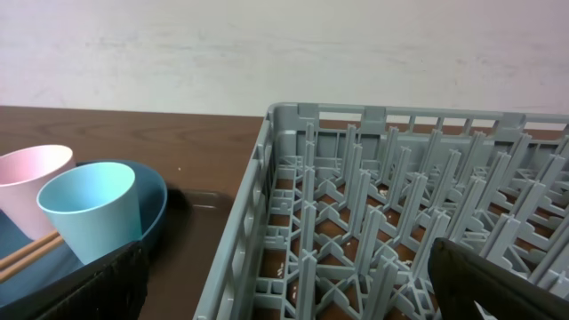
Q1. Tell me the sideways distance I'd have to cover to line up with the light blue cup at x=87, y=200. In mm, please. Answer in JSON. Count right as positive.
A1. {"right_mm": -194}

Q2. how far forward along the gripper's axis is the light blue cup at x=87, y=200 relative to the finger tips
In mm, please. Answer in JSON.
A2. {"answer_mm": 168}

